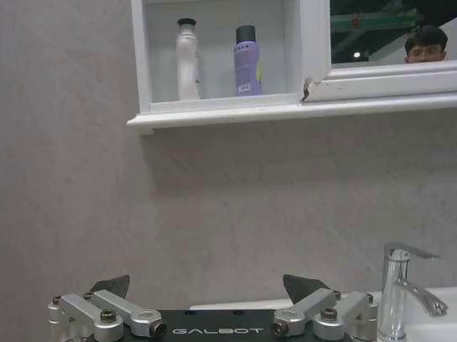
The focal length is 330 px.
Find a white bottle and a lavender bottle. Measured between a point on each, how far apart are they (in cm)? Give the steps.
White bottle: pixel (187, 41), depth ≈ 56.6 cm
Lavender bottle: pixel (247, 49), depth ≈ 55.0 cm
Difference across the image ≈ 10.4 cm
Depth difference = 56.6 − 55.0 = 1.6 cm
Distance = √(difference across the image² + depth difference²) = √(10.4² + 1.6²) = 10.5 cm
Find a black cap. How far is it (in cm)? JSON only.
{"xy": [245, 33], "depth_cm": 55.7}
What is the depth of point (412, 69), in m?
0.532
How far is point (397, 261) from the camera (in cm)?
58.7
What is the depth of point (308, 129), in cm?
65.1
